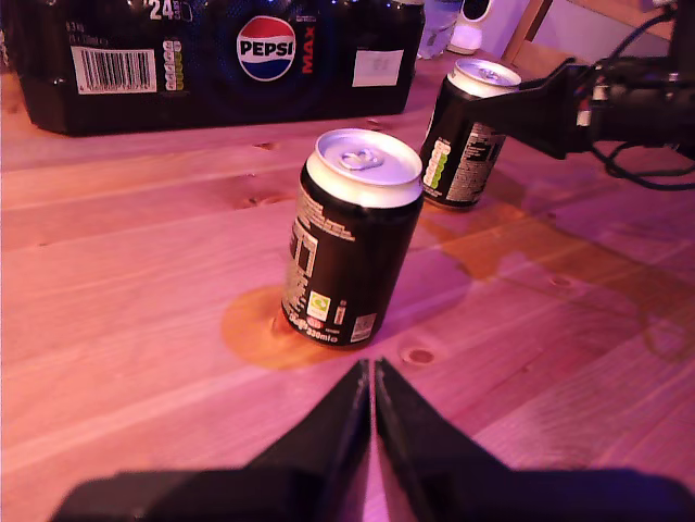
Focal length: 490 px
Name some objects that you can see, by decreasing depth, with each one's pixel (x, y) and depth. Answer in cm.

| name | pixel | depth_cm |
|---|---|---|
| white camera device | [466, 38] | 82.0 |
| black Pepsi multipack | [83, 66] | 37.9 |
| black soda can | [361, 199] | 22.1 |

